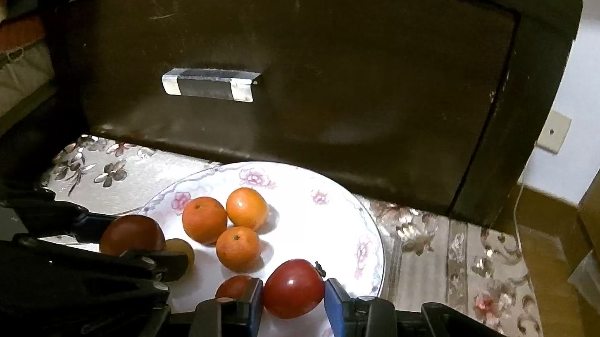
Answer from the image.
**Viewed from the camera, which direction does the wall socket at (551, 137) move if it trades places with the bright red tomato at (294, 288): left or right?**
left

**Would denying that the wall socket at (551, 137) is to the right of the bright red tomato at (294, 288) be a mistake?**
yes

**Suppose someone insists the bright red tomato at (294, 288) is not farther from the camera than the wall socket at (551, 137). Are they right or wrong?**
right

